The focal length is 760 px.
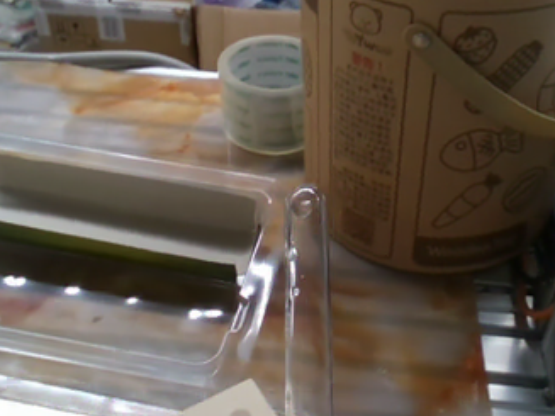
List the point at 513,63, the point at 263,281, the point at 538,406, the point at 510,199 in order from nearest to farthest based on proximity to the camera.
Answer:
the point at 513,63, the point at 538,406, the point at 510,199, the point at 263,281

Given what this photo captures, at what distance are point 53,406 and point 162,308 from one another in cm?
9.5

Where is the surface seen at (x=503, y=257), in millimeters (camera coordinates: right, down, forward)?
(163, 36, 545)

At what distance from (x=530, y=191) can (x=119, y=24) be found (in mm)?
1567

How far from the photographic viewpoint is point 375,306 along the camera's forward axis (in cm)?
52.7

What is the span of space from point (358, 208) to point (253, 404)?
0.653 feet

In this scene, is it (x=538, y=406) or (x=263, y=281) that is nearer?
(x=538, y=406)

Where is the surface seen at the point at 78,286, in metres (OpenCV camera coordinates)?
(-0.138, 0.054, 0.542)

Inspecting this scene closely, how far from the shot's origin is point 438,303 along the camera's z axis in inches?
20.86

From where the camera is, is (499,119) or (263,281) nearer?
(499,119)

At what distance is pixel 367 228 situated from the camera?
0.539 metres

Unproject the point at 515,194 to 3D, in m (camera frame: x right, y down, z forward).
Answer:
(0.158, -0.009, 0.503)

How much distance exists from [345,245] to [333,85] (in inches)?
5.24

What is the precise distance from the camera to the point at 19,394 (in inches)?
18.67

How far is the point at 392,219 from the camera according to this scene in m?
0.521

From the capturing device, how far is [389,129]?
0.474 m

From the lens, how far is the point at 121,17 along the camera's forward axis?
1896mm

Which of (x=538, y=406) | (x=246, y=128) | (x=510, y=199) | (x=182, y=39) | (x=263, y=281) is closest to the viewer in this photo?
(x=538, y=406)

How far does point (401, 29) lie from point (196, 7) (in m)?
1.492

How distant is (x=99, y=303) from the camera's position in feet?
1.738

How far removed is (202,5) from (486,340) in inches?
57.59

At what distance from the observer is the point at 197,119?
2.290ft

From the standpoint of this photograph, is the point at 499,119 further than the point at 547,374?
No
